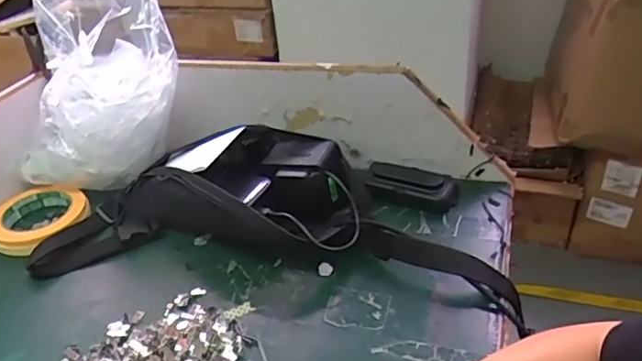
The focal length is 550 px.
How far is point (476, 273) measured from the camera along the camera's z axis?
49.9 cm

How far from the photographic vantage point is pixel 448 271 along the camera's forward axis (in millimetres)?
504

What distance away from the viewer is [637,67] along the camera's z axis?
4.249 feet

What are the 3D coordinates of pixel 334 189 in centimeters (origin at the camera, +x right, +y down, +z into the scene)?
(1.4, 0.9, 58.8)

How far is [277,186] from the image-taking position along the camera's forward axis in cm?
57.0

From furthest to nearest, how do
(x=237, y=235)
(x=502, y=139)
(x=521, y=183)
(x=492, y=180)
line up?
(x=502, y=139)
(x=521, y=183)
(x=492, y=180)
(x=237, y=235)

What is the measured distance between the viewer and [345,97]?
0.642 meters

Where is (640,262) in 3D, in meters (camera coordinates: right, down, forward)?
(0.902, 0.231, 1.565)

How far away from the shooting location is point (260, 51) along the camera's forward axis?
157.4cm

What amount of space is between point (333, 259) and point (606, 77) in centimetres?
107.9

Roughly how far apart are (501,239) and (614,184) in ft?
3.603

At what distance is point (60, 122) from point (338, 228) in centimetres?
34.1

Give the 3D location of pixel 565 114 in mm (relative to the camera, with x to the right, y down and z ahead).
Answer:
(627, -171, 1418)

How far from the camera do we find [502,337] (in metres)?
0.475

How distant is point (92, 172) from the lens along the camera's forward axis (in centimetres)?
64.6

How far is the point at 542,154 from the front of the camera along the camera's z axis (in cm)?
160.6

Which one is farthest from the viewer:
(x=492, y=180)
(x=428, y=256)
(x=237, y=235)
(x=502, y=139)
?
(x=502, y=139)

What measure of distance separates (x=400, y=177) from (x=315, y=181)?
0.109 m

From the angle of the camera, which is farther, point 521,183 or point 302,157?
point 521,183

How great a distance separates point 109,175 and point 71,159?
45 millimetres

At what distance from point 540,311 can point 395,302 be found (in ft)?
3.777

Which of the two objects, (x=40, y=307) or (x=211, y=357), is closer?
(x=211, y=357)

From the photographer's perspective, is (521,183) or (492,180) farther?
(521,183)
